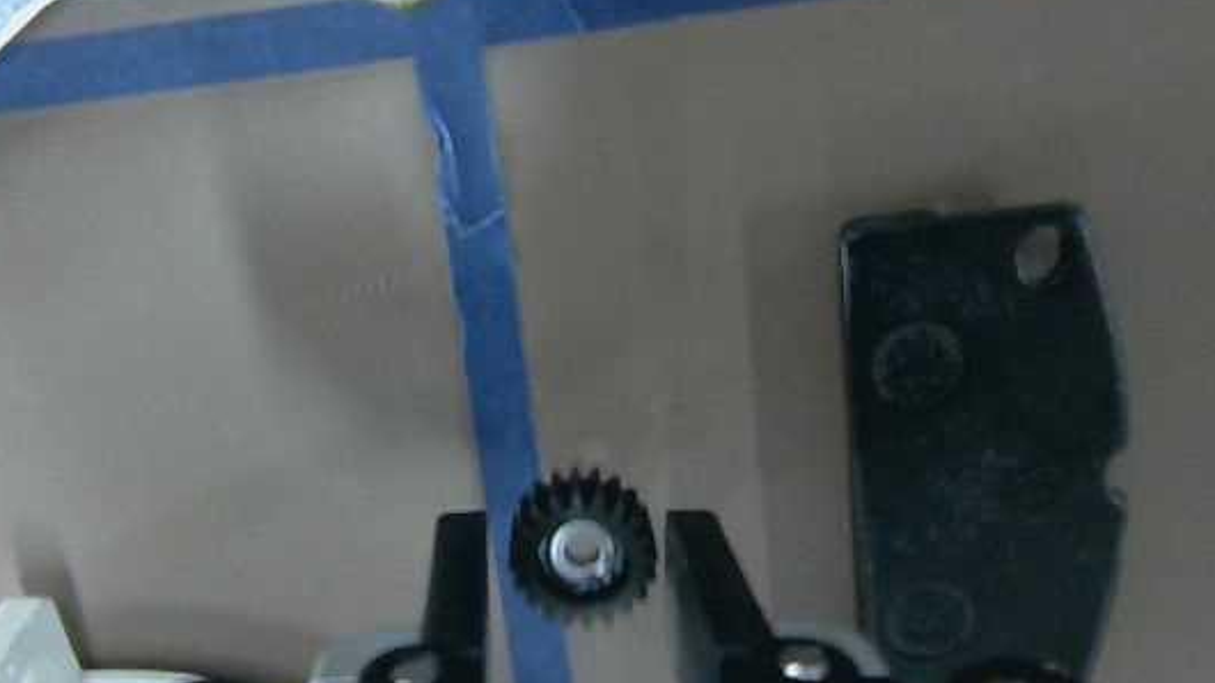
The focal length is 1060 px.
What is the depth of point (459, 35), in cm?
15.8
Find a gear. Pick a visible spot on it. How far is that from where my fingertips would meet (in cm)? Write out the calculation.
Where the fingertips would meet: pixel (574, 577), depth ≈ 16.0 cm
Gear: pixel (585, 553), depth ≈ 16.2 cm
Forward = object depth - fingertip depth = 16.2 - 16.0 = 0.2 cm
Right of the fingertips ≈ 0.2 cm
Down from the fingertips ≈ -0.3 cm
Straight-line distance = sqrt(forward^2 + right^2 + down^2) = sqrt(0.2^2 + 0.2^2 + (-0.3)^2) = 0.4 cm
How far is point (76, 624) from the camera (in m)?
0.187
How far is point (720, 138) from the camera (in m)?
0.161
